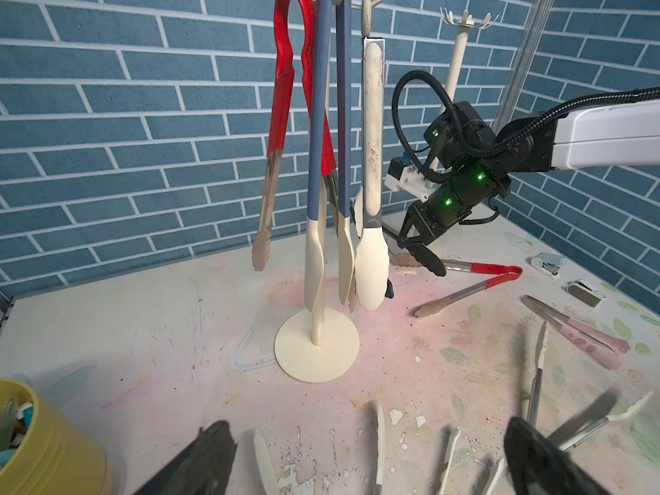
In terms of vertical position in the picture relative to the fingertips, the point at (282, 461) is further down.
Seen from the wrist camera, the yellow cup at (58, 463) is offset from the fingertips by 26 centimetres to the left.
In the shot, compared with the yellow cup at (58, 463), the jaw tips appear higher.
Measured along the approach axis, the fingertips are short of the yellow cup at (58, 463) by 7 centimetres.
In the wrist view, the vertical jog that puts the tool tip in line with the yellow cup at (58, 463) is 15 centimetres down.
